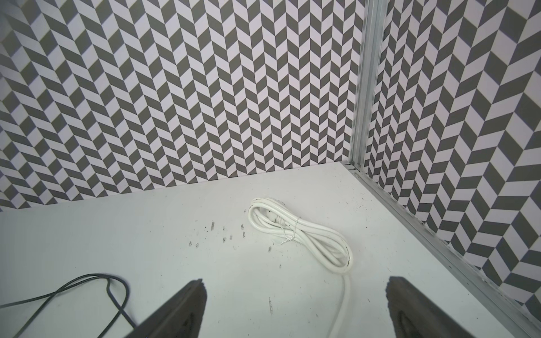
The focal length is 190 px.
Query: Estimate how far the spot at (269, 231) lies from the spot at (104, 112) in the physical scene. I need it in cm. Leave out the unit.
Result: 39.9
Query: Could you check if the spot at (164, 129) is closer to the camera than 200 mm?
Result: no
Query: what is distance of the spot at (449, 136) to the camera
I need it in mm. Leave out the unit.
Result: 307
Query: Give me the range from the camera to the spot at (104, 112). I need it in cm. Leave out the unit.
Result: 37.8
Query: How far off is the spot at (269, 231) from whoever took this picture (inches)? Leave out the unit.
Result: 12.0
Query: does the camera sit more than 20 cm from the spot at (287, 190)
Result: yes
